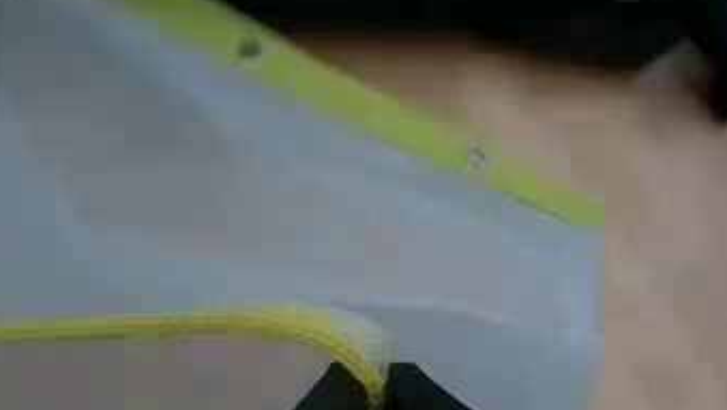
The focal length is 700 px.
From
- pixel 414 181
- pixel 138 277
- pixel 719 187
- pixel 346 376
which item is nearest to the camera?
pixel 346 376

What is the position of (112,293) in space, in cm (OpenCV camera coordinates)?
(-8.5, 3.0, 22.7)

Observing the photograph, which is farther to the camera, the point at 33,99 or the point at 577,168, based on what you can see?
the point at 577,168

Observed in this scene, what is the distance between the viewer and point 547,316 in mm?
315

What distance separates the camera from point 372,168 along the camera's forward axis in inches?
12.45

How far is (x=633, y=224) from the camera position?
1.237 feet

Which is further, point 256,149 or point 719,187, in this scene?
point 719,187

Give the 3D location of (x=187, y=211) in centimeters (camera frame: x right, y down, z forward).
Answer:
(-6.9, 0.3, 27.0)

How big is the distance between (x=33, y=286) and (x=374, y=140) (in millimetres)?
166

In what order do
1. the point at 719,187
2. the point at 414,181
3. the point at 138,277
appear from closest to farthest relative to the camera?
the point at 138,277 < the point at 414,181 < the point at 719,187

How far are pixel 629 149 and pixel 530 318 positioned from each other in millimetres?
150

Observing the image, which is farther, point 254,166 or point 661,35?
point 661,35

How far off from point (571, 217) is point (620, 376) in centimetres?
8.2

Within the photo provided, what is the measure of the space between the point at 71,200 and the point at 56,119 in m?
0.038

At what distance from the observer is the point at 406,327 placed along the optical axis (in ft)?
0.901

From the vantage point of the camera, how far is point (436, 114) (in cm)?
36.7

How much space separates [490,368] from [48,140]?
0.645 feet

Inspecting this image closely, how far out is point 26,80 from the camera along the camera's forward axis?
268mm

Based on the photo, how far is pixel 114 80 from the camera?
28.5cm

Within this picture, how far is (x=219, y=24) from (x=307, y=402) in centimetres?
26.3

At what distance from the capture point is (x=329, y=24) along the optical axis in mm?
366

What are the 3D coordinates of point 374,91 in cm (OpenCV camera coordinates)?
(0.4, -5.4, 34.3)

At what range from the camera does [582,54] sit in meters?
0.428
